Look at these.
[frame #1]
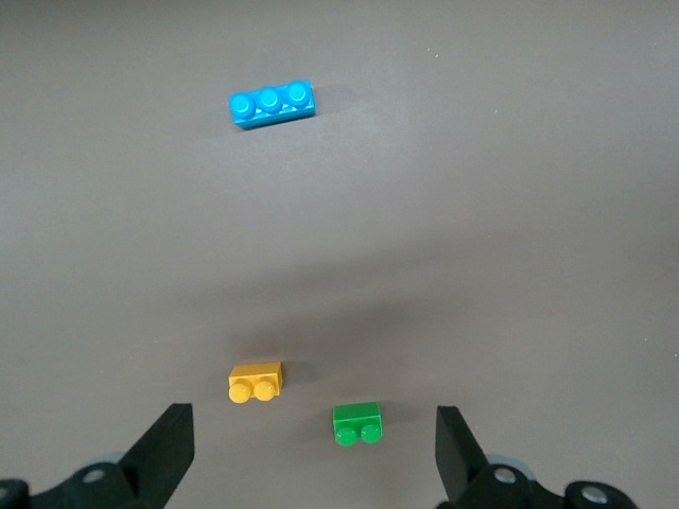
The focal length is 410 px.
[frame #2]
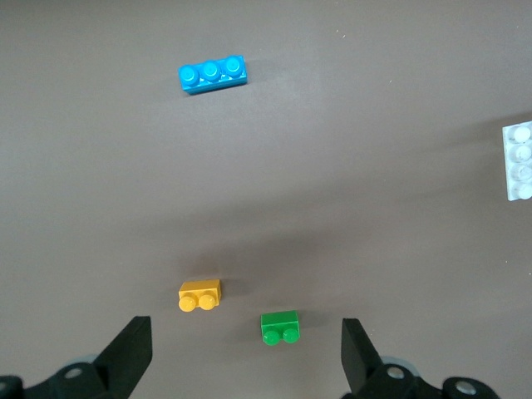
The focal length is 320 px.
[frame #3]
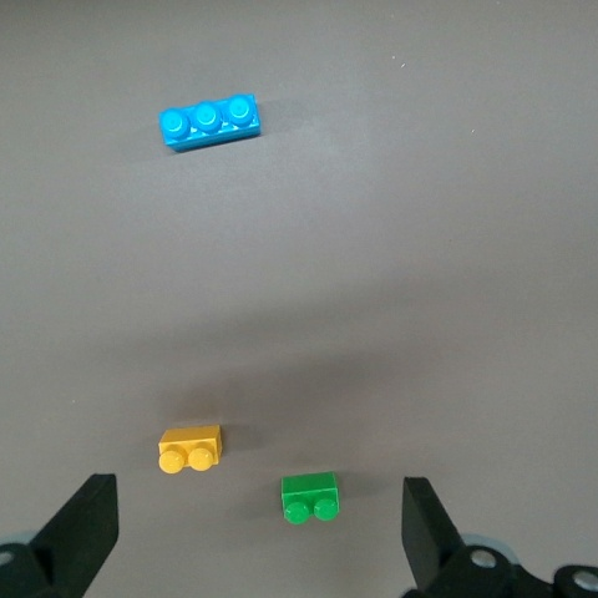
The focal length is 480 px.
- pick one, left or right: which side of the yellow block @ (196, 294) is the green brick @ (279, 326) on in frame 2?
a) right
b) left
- a
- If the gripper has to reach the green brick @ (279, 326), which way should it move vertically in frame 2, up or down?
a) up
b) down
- b
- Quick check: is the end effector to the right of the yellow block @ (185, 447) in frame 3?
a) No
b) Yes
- b
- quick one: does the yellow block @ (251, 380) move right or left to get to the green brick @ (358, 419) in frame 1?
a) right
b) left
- a
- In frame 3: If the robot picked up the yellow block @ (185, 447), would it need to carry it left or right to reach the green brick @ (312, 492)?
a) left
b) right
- b
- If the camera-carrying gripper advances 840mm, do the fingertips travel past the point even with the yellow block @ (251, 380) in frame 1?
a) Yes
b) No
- a
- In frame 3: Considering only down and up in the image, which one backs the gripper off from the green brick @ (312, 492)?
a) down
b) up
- b
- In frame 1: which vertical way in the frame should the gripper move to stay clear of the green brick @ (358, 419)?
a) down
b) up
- b
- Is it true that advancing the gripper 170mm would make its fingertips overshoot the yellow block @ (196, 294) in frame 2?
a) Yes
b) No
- b
